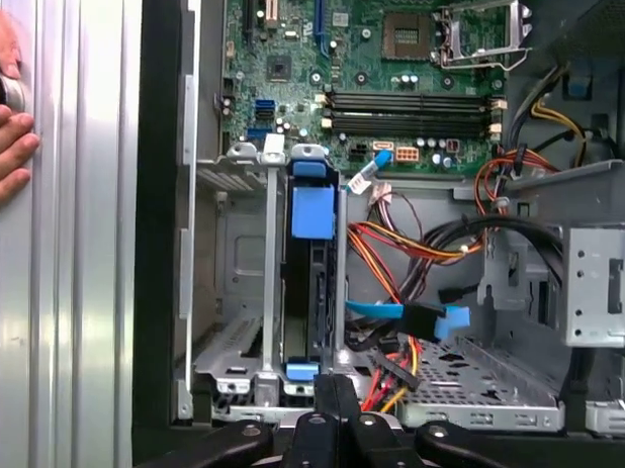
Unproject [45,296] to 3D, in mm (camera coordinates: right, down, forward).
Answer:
(-249, 58, 365)

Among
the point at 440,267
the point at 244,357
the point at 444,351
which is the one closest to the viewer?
the point at 244,357

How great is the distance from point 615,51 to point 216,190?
1.111 ft

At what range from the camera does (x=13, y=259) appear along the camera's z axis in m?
0.364

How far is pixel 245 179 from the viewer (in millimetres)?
279

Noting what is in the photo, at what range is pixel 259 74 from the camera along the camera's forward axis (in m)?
0.347

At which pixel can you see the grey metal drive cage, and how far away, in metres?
(238, 345), 0.263 metres

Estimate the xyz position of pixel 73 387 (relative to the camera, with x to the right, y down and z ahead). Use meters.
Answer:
(-0.223, 0.144, 0.366)

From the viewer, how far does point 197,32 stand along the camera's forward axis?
19.8 centimetres

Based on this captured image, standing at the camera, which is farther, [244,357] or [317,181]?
[244,357]

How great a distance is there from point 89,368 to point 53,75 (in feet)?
0.900

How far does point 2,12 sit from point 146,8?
0.921 ft

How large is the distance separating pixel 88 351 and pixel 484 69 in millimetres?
435

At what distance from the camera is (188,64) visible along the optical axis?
0.644 feet

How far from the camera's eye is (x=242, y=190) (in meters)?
0.348

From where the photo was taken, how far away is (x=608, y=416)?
0.651 feet

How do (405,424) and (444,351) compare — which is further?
(444,351)

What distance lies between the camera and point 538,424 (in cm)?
19.8
